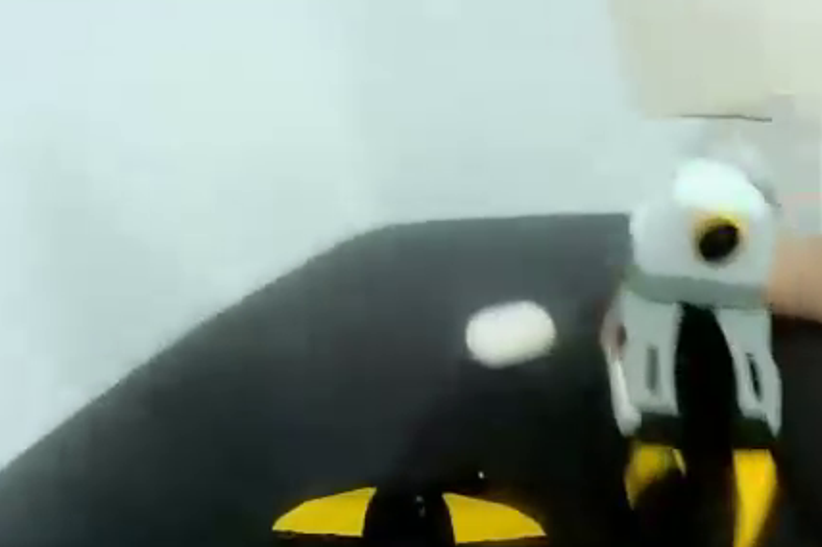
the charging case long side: 2.5in
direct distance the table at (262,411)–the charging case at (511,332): 7.5in
